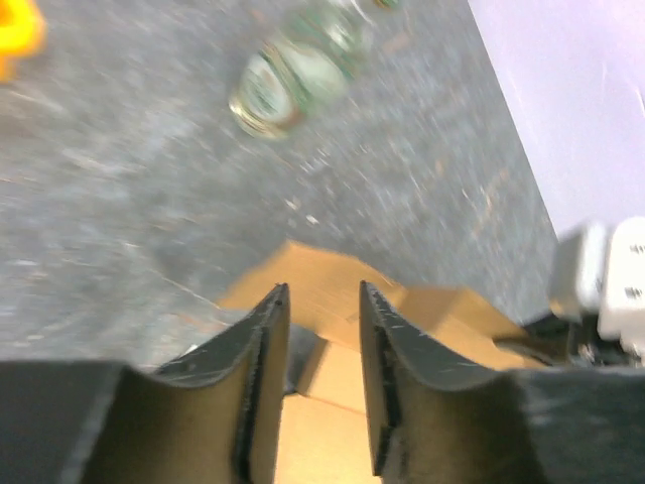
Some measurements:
What is the current distance between the fingertips and the cardboard @ (324, 448)?
roughly 23.2 cm

Would the bottle remain out ahead of the end effector after it moves 8 cm forward? Answer yes or no.
yes

Which side of the fingers is the bottle on, and how far over?
left: 1.1 cm

